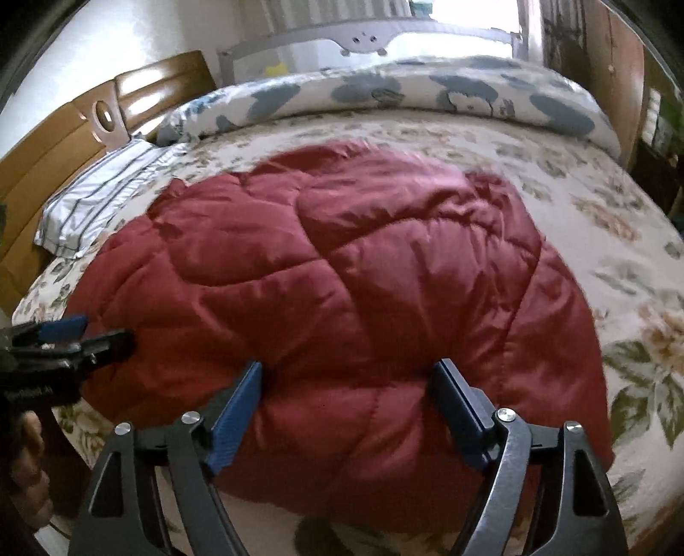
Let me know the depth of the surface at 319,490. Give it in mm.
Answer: 89 mm
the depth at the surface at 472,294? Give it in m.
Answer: 0.122 m
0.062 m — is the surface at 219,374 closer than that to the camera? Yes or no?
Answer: No
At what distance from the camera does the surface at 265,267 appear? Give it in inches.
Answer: 5.3 in
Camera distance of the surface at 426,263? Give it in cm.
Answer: 13.1 cm
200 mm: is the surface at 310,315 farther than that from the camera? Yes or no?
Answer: No
